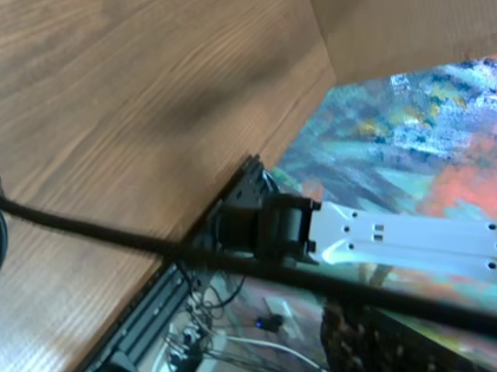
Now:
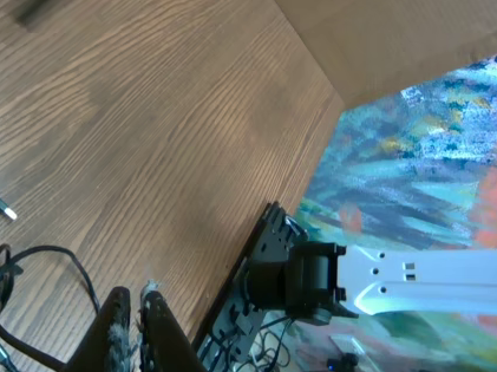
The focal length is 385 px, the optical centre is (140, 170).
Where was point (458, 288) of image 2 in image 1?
[417, 246]
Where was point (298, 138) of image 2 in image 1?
[288, 101]
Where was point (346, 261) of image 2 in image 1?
[319, 217]
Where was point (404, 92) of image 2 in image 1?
[393, 78]
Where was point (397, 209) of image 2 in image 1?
[356, 190]
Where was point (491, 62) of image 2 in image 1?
[480, 63]
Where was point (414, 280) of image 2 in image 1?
[381, 241]
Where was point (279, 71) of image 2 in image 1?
[285, 31]
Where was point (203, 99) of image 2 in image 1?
[210, 40]
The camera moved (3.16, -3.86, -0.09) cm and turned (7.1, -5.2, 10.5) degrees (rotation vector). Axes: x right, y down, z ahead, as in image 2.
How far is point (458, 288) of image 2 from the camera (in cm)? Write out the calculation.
Match in image 1: (417, 246)
Lens distortion: small
Corrected for the turn = (417, 246) rotated by (-7.1, 5.2, -10.5) degrees = (497, 243)
Shift in y = 243 − 288 = -45 px
Pixels from centre = 243 − 170 = 73 px
Depth = (focal length × move down − pixels from centre × move ahead) / shift = (385 × (-3.86) − 73 × (-0.09)) / (-45) = (-1486.1 − (-6.57)) / (-45) = -1479.53 / (-45) = 32.9 cm
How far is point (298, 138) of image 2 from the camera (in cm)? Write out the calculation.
Match in image 1: (288, 101)
Lens distortion: small
Corrected for the turn = (288, 101) rotated by (-7.1, 5.2, -10.5) degrees = (315, 118)
Shift in y = 118 − 138 = -20 px
Pixels from centre = 118 − 170 = -52 px
Depth = (focal length × move down − pixels from centre × move ahead) / shift = (385 × (-3.86) − (-52) × (-0.09)) / (-20) = (-1486.1 − 4.68) / (-20) = -1490.78 / (-20) = 74.5 cm
